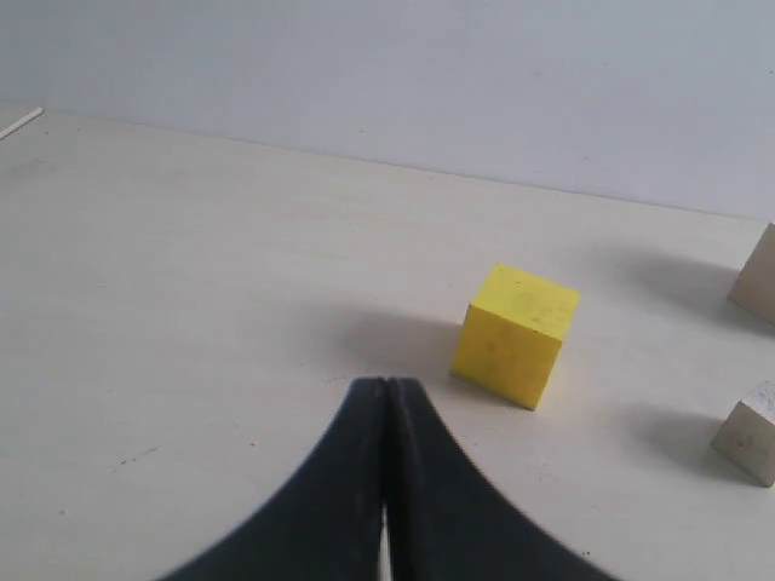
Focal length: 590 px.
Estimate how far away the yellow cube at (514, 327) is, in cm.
39.5
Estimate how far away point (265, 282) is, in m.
0.459
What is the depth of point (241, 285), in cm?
45.1
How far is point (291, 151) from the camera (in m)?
0.667
